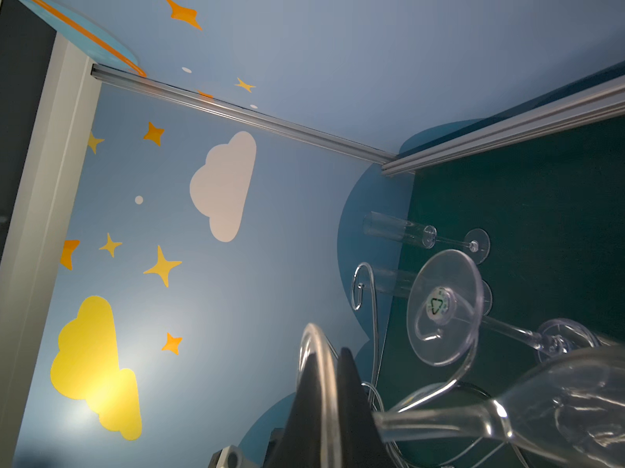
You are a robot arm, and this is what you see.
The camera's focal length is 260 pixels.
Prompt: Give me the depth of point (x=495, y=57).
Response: About 0.328 metres.

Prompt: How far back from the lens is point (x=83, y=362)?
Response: About 0.763 metres.

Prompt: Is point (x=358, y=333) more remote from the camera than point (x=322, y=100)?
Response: Yes.

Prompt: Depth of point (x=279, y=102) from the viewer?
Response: About 0.640 metres.

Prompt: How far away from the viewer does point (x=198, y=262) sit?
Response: About 0.792 metres.

